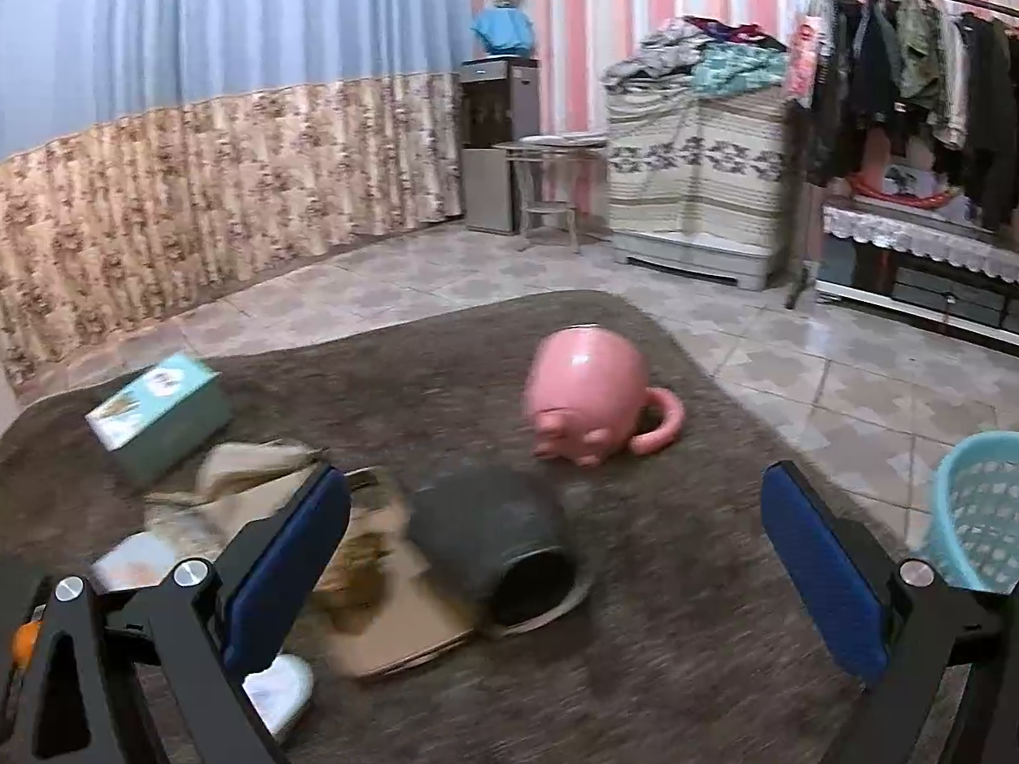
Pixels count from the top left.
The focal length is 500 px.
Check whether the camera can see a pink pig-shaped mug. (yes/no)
yes
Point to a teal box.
<161, 412>
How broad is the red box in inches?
no red box in this image
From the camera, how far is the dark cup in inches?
7.8 in
